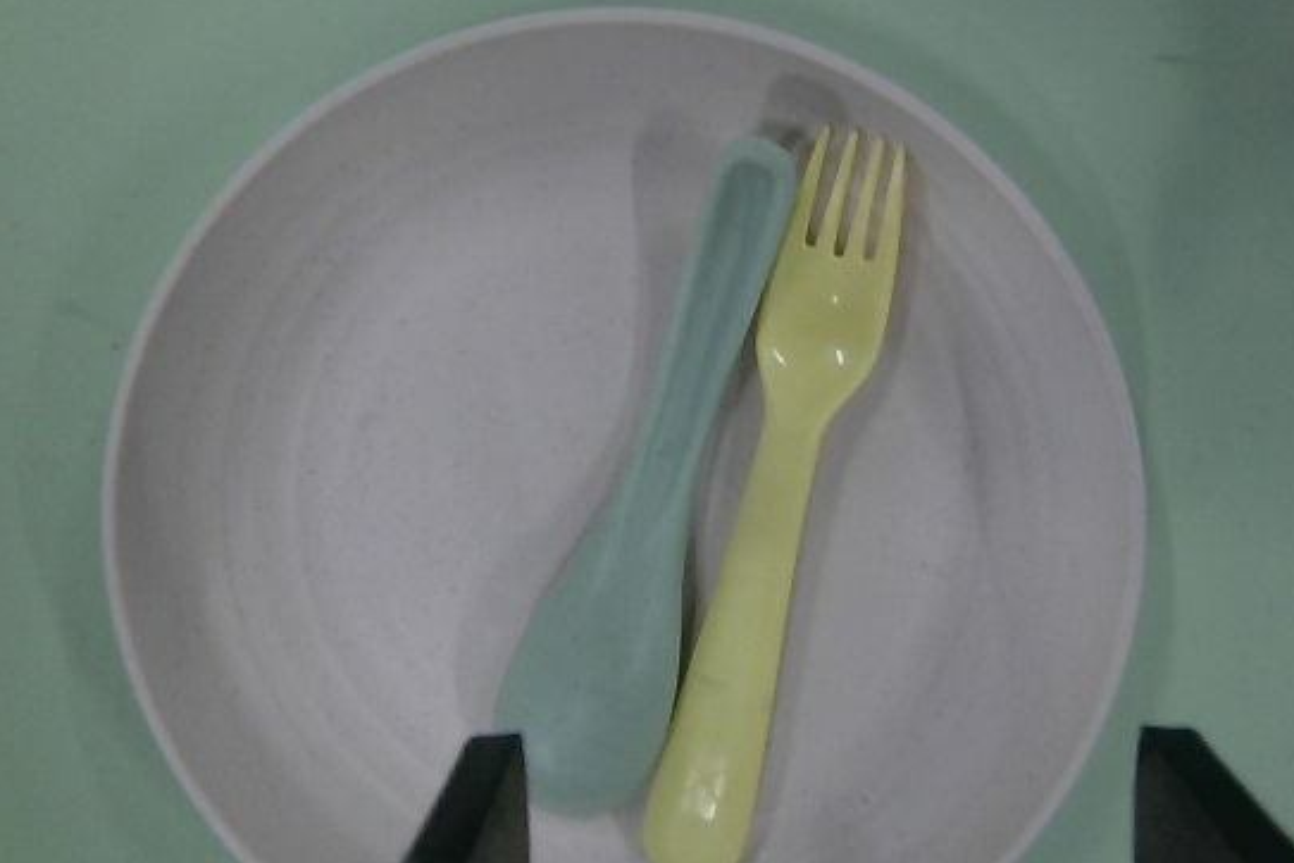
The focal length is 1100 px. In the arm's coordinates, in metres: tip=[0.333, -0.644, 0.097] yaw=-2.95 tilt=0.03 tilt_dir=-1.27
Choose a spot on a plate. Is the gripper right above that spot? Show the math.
Plate: pixel (392, 363)
Going straight down, the gripper lands at: (803, 623)
Error right in the picture ≈ -0.084 m
Error up in the picture ≈ 0.057 m
Picture right, in the arm's axes = (cos(yaw), sin(yaw)) = (cos(-2.95), sin(-2.95)) = (-0.982, -0.190)
Picture up, in the arm's axes = (-sin(yaw), cos(yaw)) = (0.190, -0.982)
Move = error right · picture right + error up · picture up = -0.084 · (-0.982, -0.190) + 0.057 · (0.190, -0.982) = (0.093, -0.040) m
Goal = tip + move = (0.333, -0.644) + (0.093, -0.040) = (0.426, -0.684) m
Distance to move = √(0.093² + (-0.040)²) = 0.101 m
Lined up (within 0.02 m)? 0.101 ≥ 0.02, so no
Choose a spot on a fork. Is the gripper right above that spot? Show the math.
Fork: pixel (825, 303)
Going straight down, the gripper lands at: (803, 623)
Error right in the picture ≈ 0.005 m
Error up in the picture ≈ 0.068 m
Picture right, in the arm's axes = (cos(yaw), sin(yaw)) = (cos(-2.95), sin(-2.95)) = (-0.982, -0.190)
Picture up, in the arm's axes = (-sin(yaw), cos(yaw)) = (0.190, -0.982)
Move = error right · picture right + error up · picture up = 0.005 · (-0.982, -0.190) + 0.068 · (0.190, -0.982) = (0.008, -0.068) m
Goal = tip + move = (0.333, -0.644) + (0.008, -0.068) = (0.341, -0.712) m
Distance to move = √(0.008² + (-0.068)²) = 0.068 m
Lined up (within 0.02 m)? 0.068 ≥ 0.02, so no
